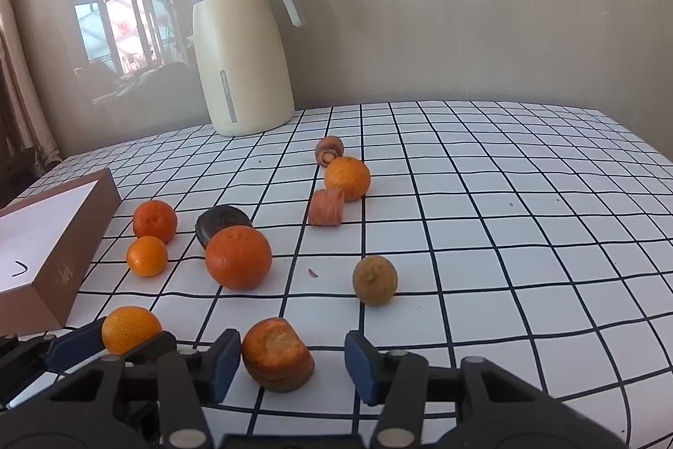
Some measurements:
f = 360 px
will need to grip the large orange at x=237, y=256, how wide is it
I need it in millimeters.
42 mm
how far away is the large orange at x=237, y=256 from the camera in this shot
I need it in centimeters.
21.4 cm
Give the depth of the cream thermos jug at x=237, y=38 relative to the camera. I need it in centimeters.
41.8 cm
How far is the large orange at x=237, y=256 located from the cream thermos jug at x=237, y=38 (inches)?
14.3 in
